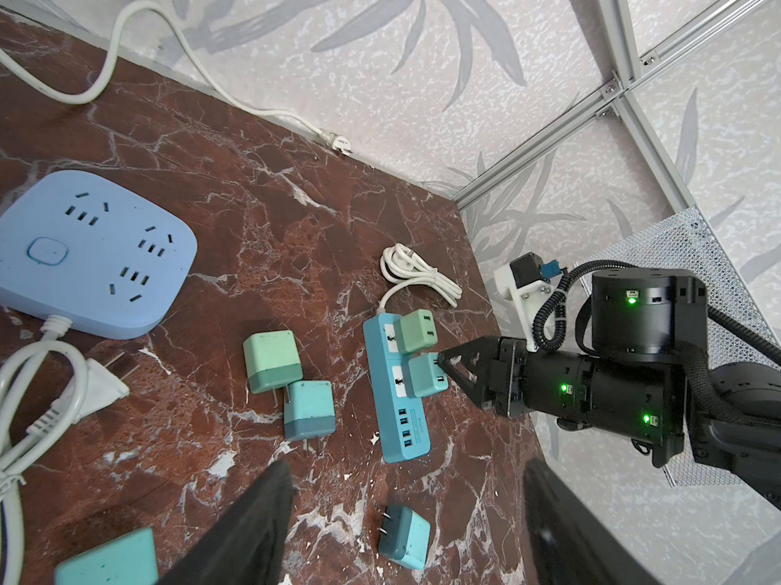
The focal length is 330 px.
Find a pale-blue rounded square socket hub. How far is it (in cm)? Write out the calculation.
Position in the image: (83, 254)
Edge pixels: (56, 314), (118, 185)
Size in the image = √((118 - 56)² + (314 - 185)²) = 143 px
True size ≈ 9.8 cm
Depth = focal length · true size / size in the image = 330 · 9.8 / 143 = 22.6 cm
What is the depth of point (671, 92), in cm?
57.0
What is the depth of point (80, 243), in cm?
22.1
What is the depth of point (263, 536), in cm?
7.7
